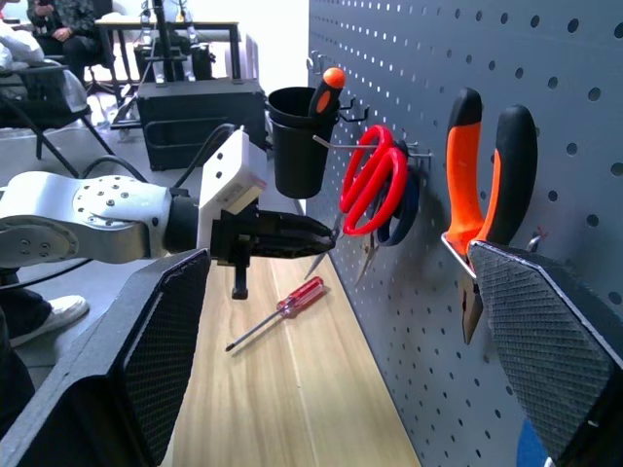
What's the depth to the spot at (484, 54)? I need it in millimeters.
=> 238 millimeters.
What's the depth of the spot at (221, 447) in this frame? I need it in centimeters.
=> 37.1 centimeters.
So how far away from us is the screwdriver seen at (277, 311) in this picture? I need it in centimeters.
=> 51.9 centimeters.
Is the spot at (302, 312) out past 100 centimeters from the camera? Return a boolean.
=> False
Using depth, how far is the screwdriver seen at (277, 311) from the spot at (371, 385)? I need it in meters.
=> 0.158 meters.
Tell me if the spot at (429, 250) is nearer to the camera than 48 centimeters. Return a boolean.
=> True
